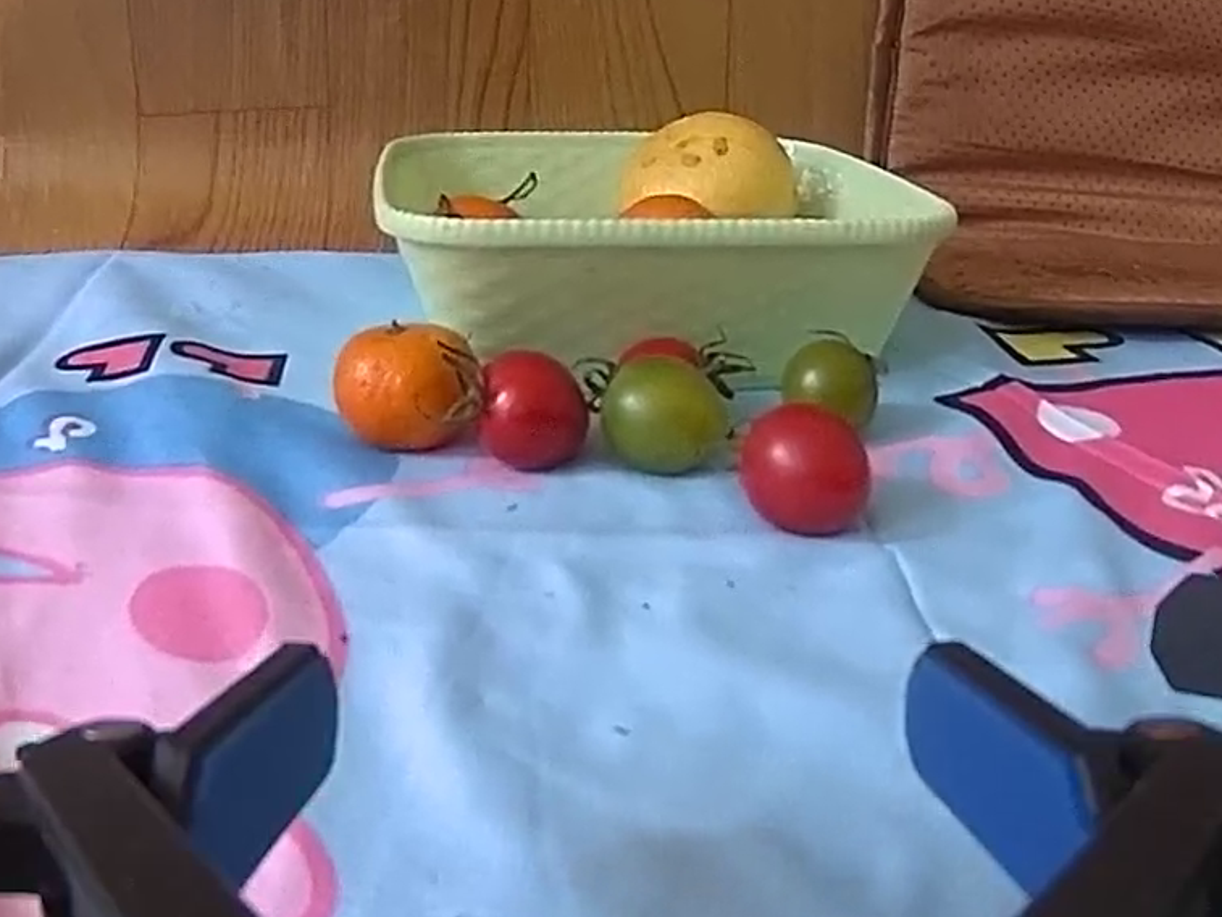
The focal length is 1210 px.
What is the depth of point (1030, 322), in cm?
42.3
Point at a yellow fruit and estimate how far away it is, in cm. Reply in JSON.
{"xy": [711, 162], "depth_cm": 42.1}
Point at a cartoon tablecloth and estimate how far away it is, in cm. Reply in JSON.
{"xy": [611, 617], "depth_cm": 24.1}
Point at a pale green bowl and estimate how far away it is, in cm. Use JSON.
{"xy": [667, 267], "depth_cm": 32.3}
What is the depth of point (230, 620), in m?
0.23
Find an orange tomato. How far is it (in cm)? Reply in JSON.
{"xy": [404, 383], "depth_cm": 29.3}
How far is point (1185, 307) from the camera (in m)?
0.41
